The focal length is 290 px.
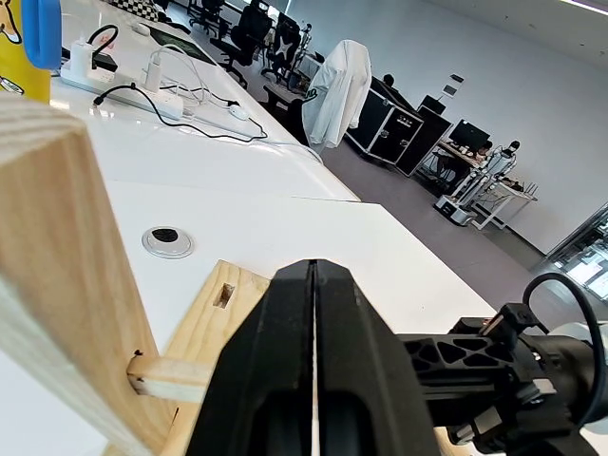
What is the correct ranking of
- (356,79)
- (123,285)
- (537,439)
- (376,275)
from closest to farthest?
(123,285) → (537,439) → (376,275) → (356,79)

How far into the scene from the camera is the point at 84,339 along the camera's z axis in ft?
0.239

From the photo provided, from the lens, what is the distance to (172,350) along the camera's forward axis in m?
0.242

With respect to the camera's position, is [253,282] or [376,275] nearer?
[253,282]

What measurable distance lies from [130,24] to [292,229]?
1.249 metres

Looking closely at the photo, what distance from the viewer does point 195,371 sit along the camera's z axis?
115mm

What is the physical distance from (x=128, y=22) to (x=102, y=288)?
1567mm

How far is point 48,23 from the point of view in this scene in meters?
0.350

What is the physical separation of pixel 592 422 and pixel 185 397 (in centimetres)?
19.2

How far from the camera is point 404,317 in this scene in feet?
1.555

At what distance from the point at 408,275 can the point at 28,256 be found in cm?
59.8

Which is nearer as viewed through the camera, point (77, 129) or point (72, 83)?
point (77, 129)

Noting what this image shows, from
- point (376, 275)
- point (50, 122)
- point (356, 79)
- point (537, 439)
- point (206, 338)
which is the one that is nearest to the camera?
point (50, 122)

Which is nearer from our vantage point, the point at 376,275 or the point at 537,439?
the point at 537,439

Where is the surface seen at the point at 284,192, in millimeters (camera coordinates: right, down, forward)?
(-57, -124, 627)

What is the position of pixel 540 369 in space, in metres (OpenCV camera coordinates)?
(0.106, 0.055, 0.133)

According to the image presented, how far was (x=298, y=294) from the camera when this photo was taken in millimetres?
75

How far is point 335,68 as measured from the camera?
1.749 metres

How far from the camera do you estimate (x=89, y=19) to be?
0.948 metres

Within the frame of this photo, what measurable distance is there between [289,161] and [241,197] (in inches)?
11.95

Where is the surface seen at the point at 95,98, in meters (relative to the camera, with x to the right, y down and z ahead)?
(-0.425, -0.298, 0.567)

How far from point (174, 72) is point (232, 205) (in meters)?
0.709

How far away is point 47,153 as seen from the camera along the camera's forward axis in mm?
54
